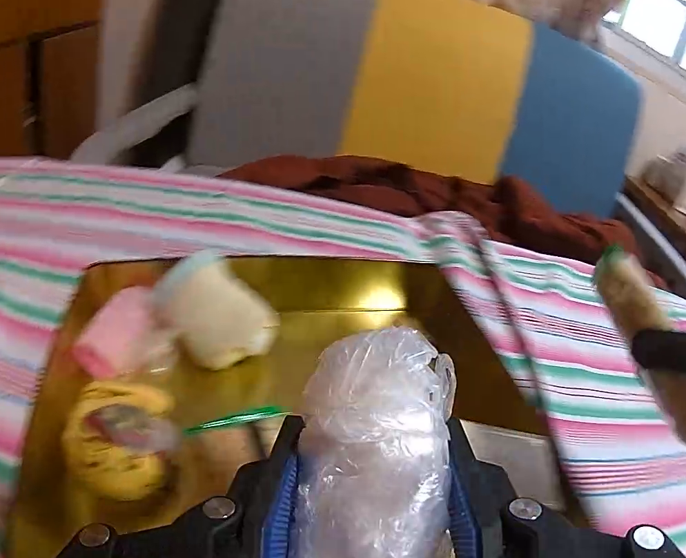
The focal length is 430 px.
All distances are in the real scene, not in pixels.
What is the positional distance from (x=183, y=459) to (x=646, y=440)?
373mm

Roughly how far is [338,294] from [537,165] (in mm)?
830

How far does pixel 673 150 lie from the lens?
115.0 centimetres

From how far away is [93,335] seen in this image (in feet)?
0.776

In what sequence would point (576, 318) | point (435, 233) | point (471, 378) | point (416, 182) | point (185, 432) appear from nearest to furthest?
point (185, 432) → point (471, 378) → point (576, 318) → point (435, 233) → point (416, 182)

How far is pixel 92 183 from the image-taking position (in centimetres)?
46.1

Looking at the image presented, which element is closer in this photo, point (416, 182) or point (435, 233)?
point (435, 233)

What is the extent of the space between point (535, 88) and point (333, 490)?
3.456 ft

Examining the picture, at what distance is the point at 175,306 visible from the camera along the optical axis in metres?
0.254

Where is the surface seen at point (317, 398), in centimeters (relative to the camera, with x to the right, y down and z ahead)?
(-0.7, 3.0, 10.5)

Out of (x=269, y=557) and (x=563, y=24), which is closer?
(x=269, y=557)

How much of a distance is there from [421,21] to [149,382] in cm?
94.5

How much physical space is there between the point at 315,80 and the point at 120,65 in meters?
0.769

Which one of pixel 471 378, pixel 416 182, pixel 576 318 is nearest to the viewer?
pixel 471 378

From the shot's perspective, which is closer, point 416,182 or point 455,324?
point 455,324

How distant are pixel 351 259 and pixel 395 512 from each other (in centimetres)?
25.1

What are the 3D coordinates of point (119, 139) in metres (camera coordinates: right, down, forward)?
(-0.397, -0.251, 0.650)

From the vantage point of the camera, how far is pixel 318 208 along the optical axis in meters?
0.484

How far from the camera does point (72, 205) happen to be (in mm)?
414

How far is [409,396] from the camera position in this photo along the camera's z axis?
0.099 m

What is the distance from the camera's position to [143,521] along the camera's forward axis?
0.590 ft

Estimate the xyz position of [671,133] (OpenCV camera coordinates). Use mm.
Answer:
(1153, -555, 1120)

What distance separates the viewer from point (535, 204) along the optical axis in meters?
0.769
